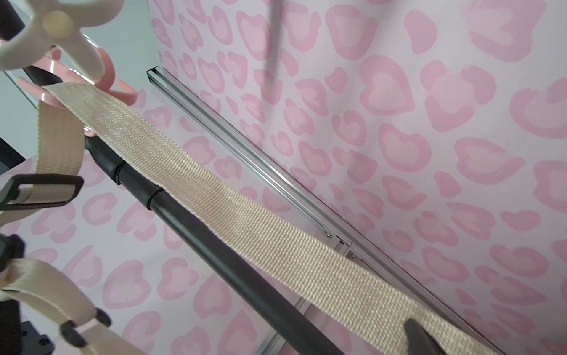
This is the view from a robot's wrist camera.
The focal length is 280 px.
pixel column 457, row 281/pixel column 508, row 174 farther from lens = pixel column 457, row 281
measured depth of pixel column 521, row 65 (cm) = 21.2
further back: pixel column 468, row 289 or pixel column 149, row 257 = pixel column 149, row 257
